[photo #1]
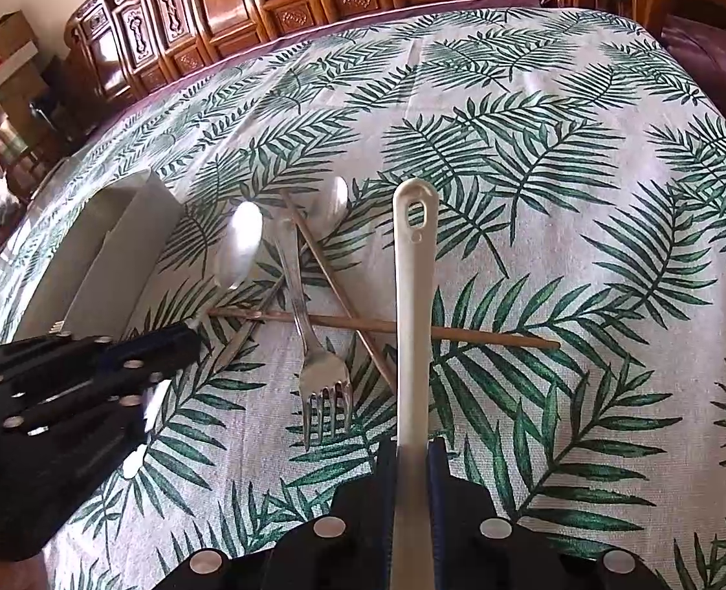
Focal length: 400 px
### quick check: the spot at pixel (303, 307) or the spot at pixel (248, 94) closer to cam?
the spot at pixel (303, 307)

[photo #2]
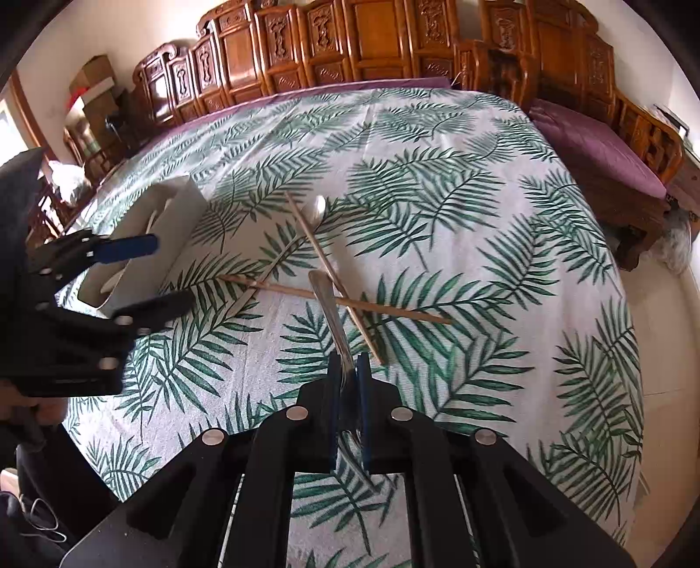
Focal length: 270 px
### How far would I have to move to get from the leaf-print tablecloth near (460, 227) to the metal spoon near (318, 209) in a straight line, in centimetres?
13.5 centimetres

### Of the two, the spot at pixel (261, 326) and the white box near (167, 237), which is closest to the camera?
the spot at pixel (261, 326)

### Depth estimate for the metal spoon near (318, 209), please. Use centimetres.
25.1 centimetres

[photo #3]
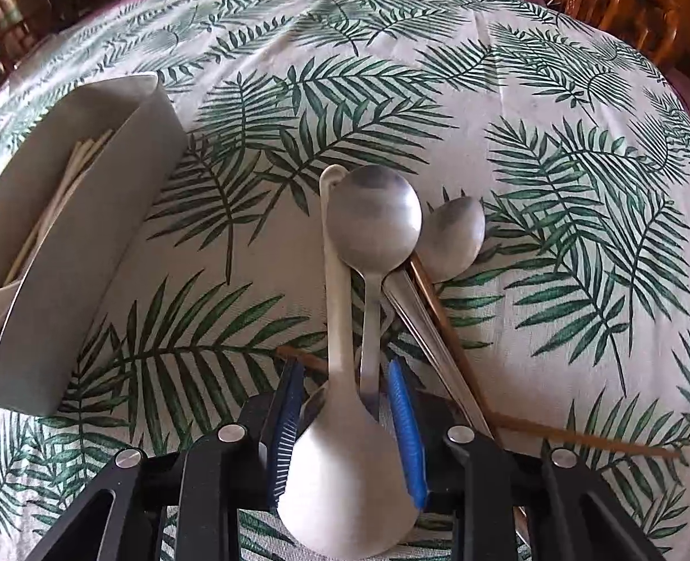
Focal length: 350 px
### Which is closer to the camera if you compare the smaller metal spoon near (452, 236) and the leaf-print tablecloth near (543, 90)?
the smaller metal spoon

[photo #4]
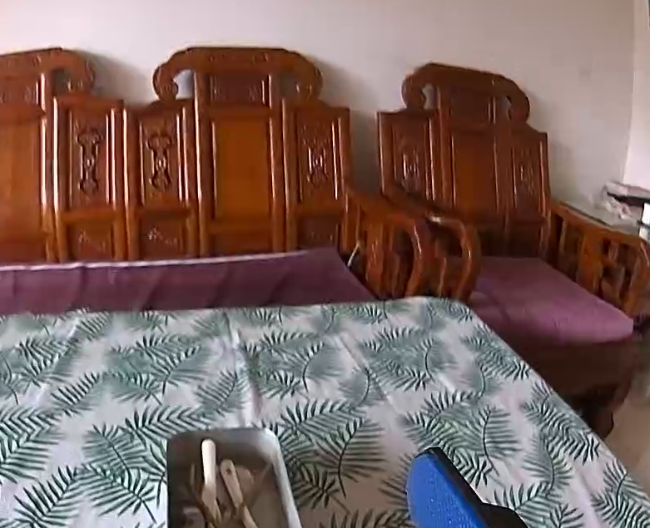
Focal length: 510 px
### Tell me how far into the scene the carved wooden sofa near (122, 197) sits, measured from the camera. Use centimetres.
146.5 centimetres

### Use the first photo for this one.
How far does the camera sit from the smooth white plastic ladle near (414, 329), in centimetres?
13.2 centimetres

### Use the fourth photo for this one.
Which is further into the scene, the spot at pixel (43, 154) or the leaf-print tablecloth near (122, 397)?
the spot at pixel (43, 154)

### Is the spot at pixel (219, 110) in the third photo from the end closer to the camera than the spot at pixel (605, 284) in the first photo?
no

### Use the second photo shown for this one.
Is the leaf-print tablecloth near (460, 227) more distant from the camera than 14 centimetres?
yes

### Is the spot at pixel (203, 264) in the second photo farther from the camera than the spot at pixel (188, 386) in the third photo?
yes

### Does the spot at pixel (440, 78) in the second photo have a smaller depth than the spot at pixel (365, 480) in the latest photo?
no

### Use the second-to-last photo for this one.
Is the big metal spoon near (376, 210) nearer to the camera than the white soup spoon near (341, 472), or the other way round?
the white soup spoon

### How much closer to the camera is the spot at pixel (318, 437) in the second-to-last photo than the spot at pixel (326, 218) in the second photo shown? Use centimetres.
15.1 centimetres

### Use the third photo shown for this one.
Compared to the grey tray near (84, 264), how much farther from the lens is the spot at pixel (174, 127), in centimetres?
4.2 centimetres

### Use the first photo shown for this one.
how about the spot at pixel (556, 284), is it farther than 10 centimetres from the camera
yes

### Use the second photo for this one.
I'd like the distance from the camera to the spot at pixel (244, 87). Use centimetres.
103.1 centimetres

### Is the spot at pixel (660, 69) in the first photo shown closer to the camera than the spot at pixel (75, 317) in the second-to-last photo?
no

